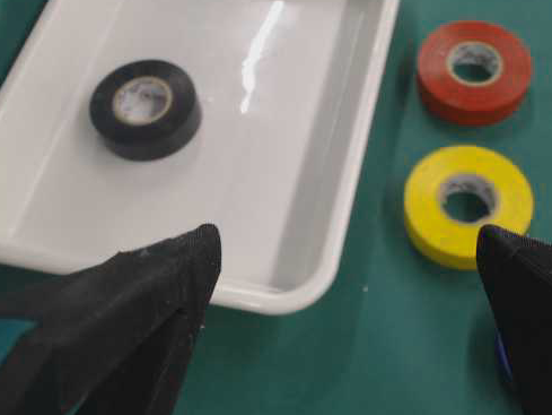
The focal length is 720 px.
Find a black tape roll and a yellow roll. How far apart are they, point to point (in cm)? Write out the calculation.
Black tape roll: pixel (145, 112), depth: about 46.0 cm
Yellow roll: pixel (464, 169), depth: about 42.8 cm
Offset across the image: about 20.3 cm
Depth offset = 46.0 - 42.8 = 3.2 cm
Straight-line distance = sqrt(offset across the image^2 + depth offset^2) = sqrt(20.3^2 + 3.2^2) = 20.6 cm
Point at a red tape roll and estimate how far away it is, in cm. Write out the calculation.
Position in the image: (461, 101)
Opposite edges: (418, 74), (532, 74)
Size in pixels = 532 - 418 = 114 px
Physical size: about 7.3 cm
Depth = focal length * physical size / size in pixels = 720 * 7.3 / 114 = 46.1 cm
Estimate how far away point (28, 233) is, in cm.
43.1
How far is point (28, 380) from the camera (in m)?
0.09
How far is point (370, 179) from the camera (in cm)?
44.7
